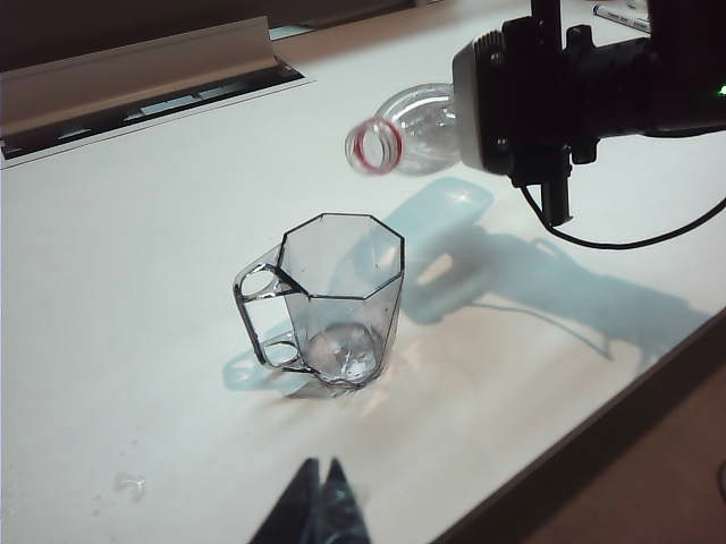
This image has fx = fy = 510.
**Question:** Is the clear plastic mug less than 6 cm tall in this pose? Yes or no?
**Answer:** no

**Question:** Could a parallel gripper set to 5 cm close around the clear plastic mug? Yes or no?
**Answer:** no

